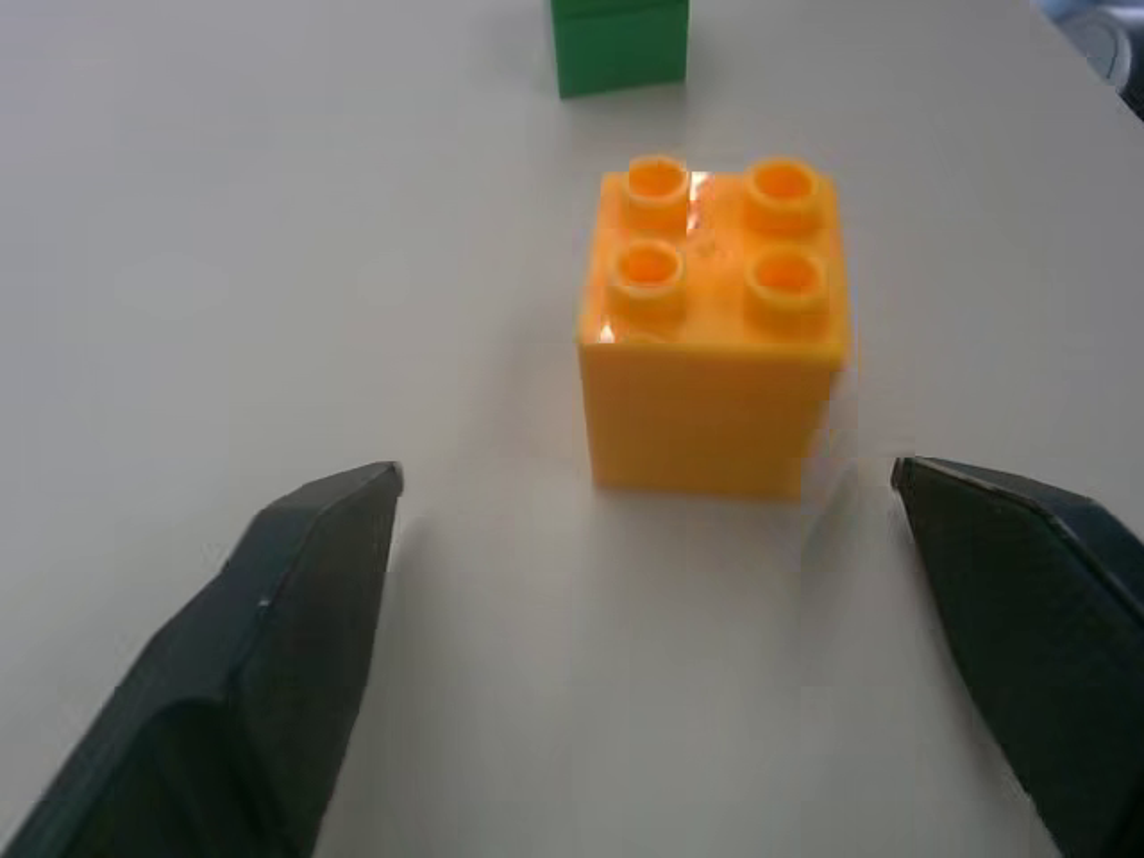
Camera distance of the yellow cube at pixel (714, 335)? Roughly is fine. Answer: ~3 inches
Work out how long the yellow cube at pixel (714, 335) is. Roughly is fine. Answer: ~2 inches
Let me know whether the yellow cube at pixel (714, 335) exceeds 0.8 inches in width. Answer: yep
